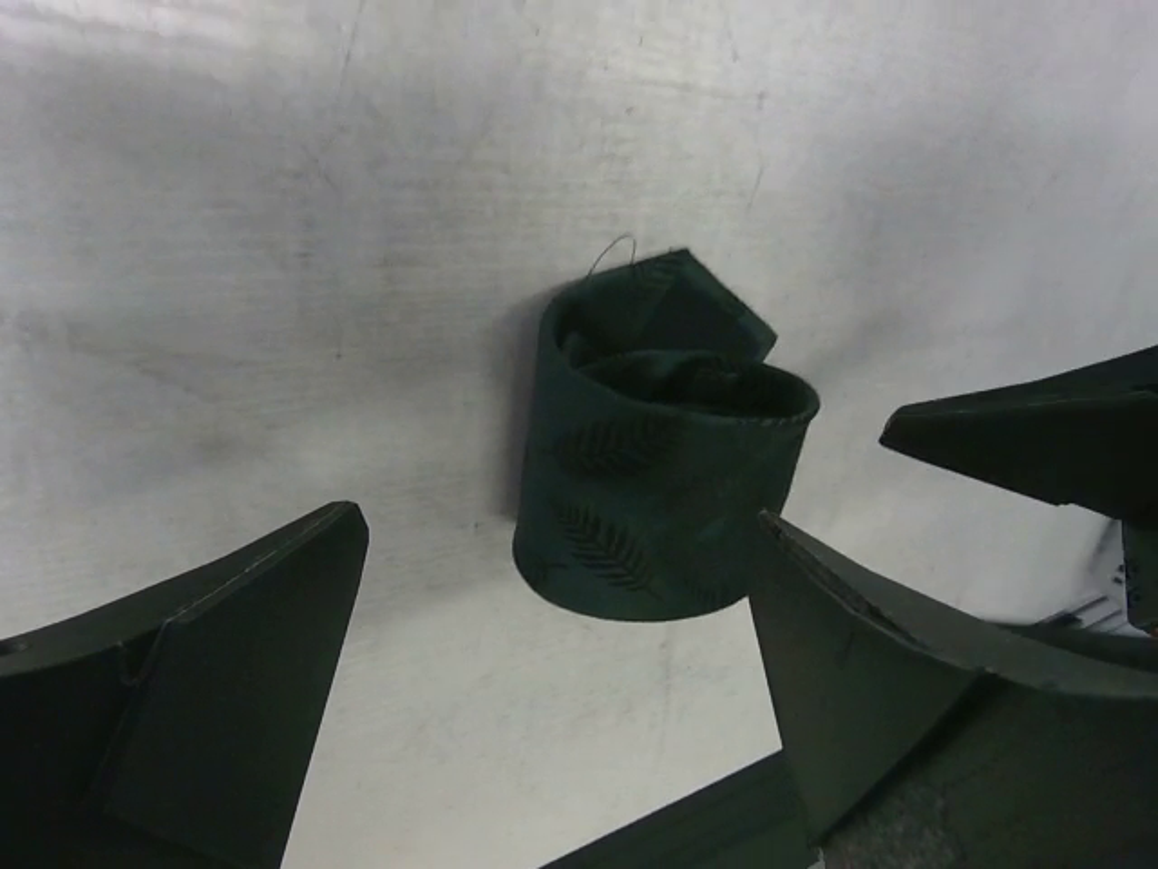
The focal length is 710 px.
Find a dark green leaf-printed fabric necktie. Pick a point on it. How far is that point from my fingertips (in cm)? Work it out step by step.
Where the fingertips would meet: pixel (551, 524), depth ≈ 14.9 cm
Dark green leaf-printed fabric necktie: pixel (664, 435), depth ≈ 17.5 cm
Forward = object depth - fingertip depth = 17.5 - 14.9 = 2.6 cm
Right of the fingertips ≈ 2.7 cm
Down from the fingertips ≈ -1.9 cm
Straight-line distance = √(forward² + right² + down²) = √(2.6² + 2.7² + (-1.9)²) = 4.2 cm
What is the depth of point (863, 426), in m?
0.314
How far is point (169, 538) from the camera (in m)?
0.177
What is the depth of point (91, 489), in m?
0.164
